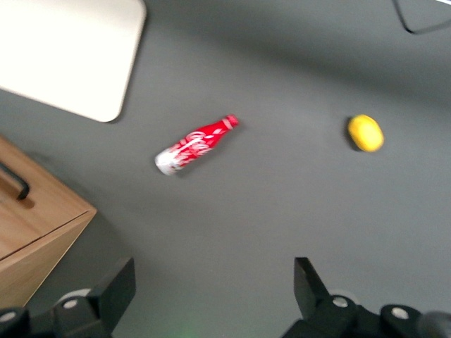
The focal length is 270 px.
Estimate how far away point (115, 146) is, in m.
0.613
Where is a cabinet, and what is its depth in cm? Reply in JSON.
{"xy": [35, 219], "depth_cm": 49.4}
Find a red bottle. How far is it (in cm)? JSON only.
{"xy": [195, 144], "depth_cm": 55.9}
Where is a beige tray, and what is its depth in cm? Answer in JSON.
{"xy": [63, 49], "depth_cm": 57.4}
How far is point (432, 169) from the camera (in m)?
0.608
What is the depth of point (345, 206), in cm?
62.8
